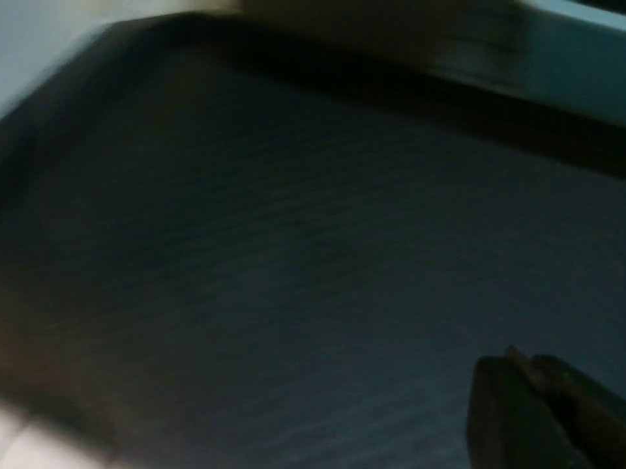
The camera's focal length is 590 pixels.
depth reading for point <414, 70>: 42.8 centimeters
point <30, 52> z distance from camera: 42.0 centimeters
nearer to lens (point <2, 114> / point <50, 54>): point <2, 114>
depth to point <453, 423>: 28.0 centimeters
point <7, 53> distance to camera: 39.9 centimeters
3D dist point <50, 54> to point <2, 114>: 9.2 centimeters
